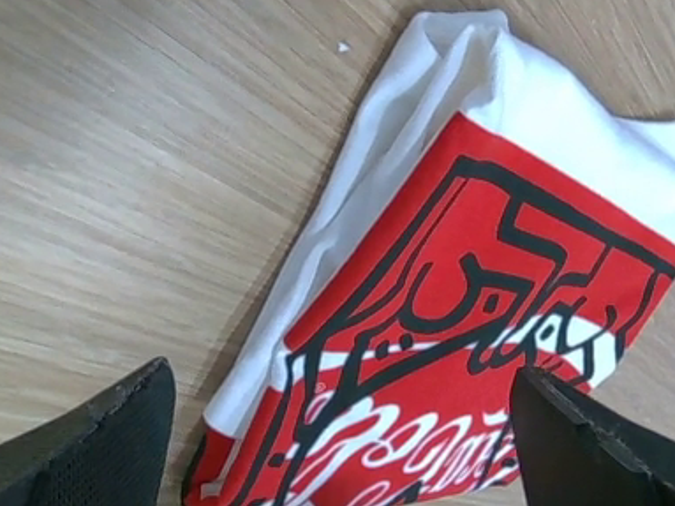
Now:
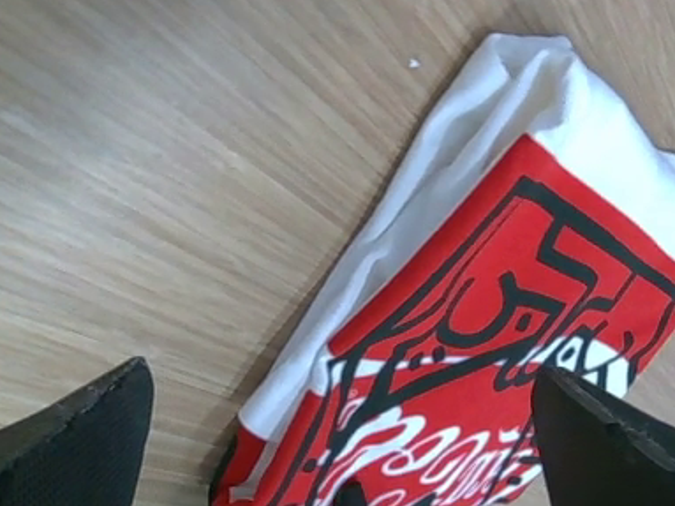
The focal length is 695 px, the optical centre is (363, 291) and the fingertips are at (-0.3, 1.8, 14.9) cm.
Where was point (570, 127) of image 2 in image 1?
[505, 102]
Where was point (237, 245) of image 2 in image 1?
[181, 244]
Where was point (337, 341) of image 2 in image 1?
[292, 335]
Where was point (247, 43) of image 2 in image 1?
[160, 39]
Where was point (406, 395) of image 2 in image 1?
[376, 385]
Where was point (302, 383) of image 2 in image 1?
[261, 379]
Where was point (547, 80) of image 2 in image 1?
[477, 56]
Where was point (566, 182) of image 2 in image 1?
[517, 157]
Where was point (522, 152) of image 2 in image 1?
[457, 131]
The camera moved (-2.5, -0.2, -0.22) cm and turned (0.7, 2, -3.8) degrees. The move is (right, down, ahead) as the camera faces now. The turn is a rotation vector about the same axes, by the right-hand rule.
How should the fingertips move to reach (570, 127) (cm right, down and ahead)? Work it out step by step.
Same point in image 1: (505, 102)
Lens distortion: small
Without the rotation = (505, 102) rotated by (-0.7, -2, 3.8) degrees = (491, 121)
Parallax in x = 491 - 570 = -79 px
Pixels from centre = 491 - 363 = 128 px
Depth = (focal length × move right - pixels from centre × move ahead) / parallax = (695 × (-2.5) - 128 × (-0.22)) / (-79) = (-1737.5 - (-28.16)) / (-79) = -1709.34 / (-79) = 21.6 cm
Right of the camera = (x - centre x) × depth / focal length = (570 - 363) × 21.6 / 695 = 6.4 cm
Down from the camera = (y - centre y) × depth / focal length = (127 - 291) × 21.6 / 695 = -5.1 cm
From the fingertips = (right, down, depth) - fingertips = (6.4, -5.1, 21.6) - (-0.3, 1.8, 14.9) = (6.7, -6.9, 6.7) cm
Would the fingertips close on that exact spot? no
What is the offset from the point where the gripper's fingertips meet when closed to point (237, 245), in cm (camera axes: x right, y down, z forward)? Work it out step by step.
Same point in image 1: (181, 244)
Lens distortion: small
Without the rotation = (181, 244) rotated by (-0.7, -2, 3.8) degrees = (158, 239)
Parallax in x = 158 - 237 = -79 px
Pixels from centre = 158 - 363 = -205 px
Depth = (focal length × move right - pixels from centre × move ahead) / parallax = (695 × (-2.5) - (-205) × (-0.22)) / (-79) = (-1737.5 - 45.1) / (-79) = -1782.6 / (-79) = 22.6 cm
Right of the camera = (x - centre x) × depth / focal length = (237 - 363) × 22.6 / 695 = -4.1 cm
Down from the camera = (y - centre y) × depth / focal length = (245 - 291) × 22.6 / 695 = -1.5 cm
From the fingertips = (right, down, depth) - fingertips = (-4.1, -1.5, 22.6) - (-0.3, 1.8, 14.9) = (-3.8, -3.3, 7.7) cm
Would the fingertips close on that exact spot? no
